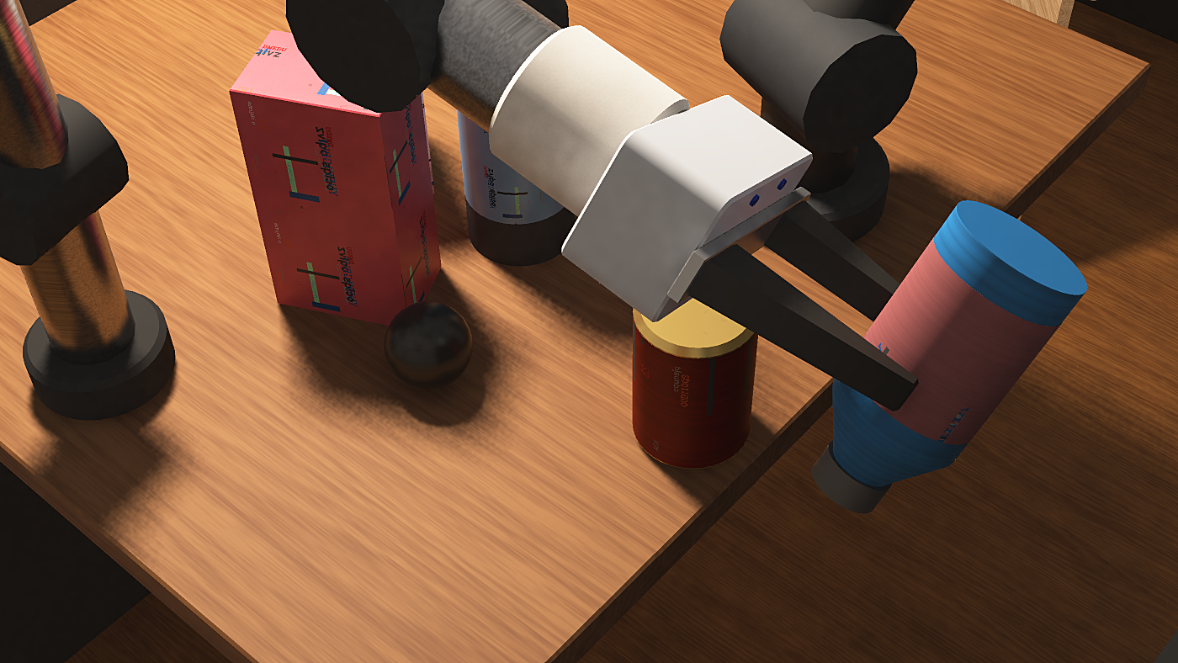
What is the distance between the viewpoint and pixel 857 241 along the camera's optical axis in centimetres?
111.9

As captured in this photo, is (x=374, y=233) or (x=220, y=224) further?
(x=220, y=224)

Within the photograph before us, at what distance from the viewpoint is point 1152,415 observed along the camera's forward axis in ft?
6.45

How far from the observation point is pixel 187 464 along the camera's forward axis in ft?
3.26

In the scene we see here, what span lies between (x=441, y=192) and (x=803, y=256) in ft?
1.77

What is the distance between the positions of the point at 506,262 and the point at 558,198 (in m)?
0.46

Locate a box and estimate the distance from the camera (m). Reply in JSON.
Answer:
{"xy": [336, 189], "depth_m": 0.988}

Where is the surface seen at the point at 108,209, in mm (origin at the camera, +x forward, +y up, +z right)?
(1155, 89, -349)

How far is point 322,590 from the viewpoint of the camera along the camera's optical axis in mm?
927

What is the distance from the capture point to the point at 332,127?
37.40 inches

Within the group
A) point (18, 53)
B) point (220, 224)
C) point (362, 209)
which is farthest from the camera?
point (220, 224)

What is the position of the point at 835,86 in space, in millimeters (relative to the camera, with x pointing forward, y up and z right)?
(1009, 156, 156)

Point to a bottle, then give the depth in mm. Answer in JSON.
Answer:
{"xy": [952, 349], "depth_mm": 587}

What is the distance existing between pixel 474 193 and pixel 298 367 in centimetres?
16.6

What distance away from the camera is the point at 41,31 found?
130.4cm

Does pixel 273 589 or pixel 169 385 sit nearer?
pixel 273 589

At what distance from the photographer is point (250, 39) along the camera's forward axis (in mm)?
1292

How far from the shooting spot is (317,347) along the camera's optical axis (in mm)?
1058

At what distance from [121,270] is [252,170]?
173 mm
